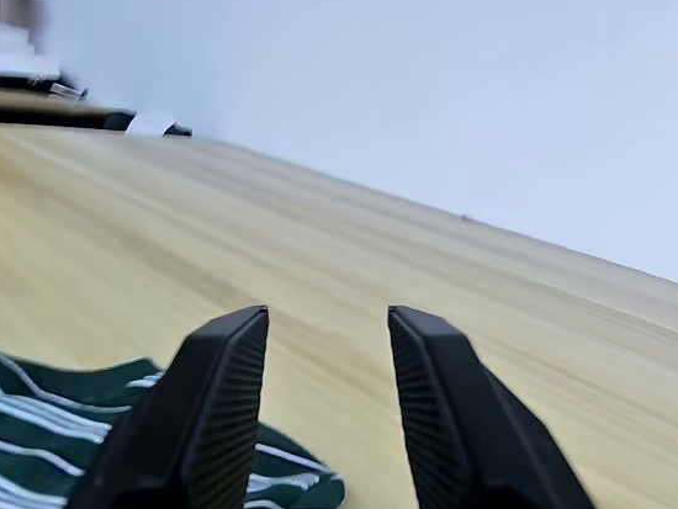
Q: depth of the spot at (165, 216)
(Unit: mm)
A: Roughly 429mm.
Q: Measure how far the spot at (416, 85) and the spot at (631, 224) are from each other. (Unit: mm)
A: roughly 428mm
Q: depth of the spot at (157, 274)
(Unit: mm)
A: Approximately 304mm.
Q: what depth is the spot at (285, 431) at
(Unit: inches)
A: About 7.2in.
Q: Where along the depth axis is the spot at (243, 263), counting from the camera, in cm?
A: The camera is 35.6cm from the spot at (243, 263).
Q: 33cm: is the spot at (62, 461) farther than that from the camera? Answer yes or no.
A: No
